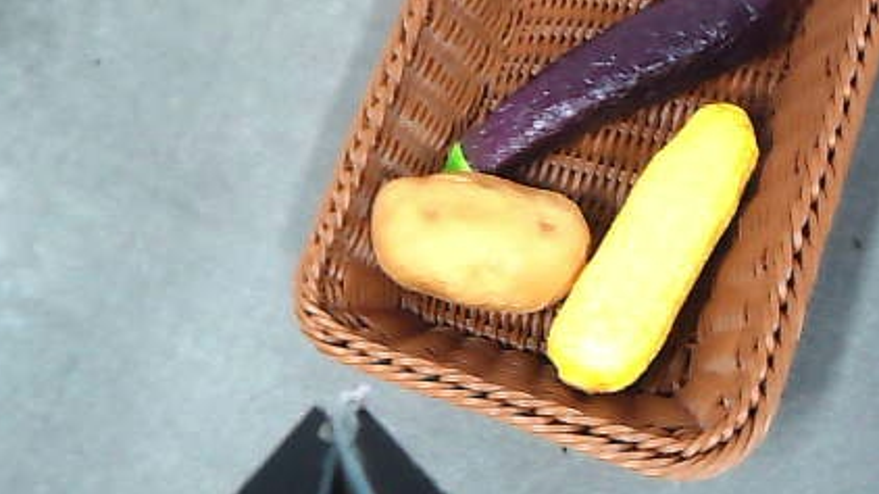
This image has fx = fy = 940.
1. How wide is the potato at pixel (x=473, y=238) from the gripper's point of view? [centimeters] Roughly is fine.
5 centimeters
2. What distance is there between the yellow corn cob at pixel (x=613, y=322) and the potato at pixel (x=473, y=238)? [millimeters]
63 millimeters
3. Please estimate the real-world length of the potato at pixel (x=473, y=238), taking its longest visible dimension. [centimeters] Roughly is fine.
9 centimeters
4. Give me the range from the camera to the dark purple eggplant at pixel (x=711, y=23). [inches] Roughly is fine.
16 inches
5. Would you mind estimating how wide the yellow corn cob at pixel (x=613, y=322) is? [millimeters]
38 millimeters
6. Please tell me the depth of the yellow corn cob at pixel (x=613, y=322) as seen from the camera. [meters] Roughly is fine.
0.36 meters
